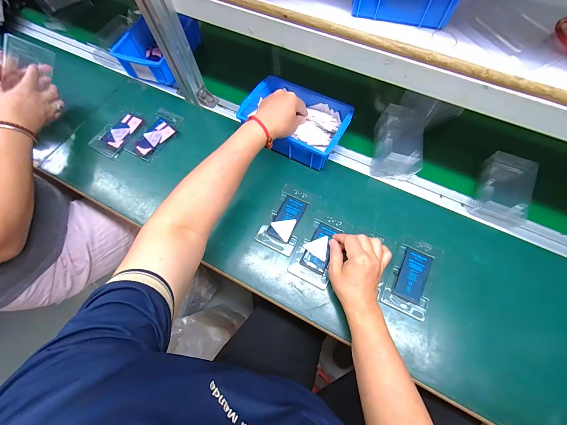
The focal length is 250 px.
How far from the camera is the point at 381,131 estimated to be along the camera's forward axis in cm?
49.3

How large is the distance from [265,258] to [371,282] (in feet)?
0.59

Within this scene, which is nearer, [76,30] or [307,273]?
[307,273]

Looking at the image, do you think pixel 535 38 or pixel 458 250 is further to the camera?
pixel 458 250

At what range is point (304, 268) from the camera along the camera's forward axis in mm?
439

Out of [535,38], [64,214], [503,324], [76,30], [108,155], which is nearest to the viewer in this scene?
[535,38]

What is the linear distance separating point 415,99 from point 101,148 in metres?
0.68

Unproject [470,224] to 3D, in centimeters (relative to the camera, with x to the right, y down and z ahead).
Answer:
(34.7, 2.1, 46.5)

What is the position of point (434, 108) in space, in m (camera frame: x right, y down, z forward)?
(0.290, -0.200, 0.484)

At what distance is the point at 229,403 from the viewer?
246mm

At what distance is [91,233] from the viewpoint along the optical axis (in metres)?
0.63

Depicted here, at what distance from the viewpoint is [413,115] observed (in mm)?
513

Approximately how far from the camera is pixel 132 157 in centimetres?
53.8

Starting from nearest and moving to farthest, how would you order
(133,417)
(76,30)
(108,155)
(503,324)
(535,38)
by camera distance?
(133,417) → (535,38) → (503,324) → (108,155) → (76,30)

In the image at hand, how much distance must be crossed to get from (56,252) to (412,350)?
77.2 centimetres

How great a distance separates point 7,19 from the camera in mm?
698

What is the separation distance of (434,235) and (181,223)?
0.42 metres

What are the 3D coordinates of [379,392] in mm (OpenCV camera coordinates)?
(129, 243, 338)

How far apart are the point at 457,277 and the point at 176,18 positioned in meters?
0.66

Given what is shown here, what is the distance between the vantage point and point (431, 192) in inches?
19.36

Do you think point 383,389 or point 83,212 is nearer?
point 383,389

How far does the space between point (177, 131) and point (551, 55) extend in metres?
0.61

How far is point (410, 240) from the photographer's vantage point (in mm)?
447
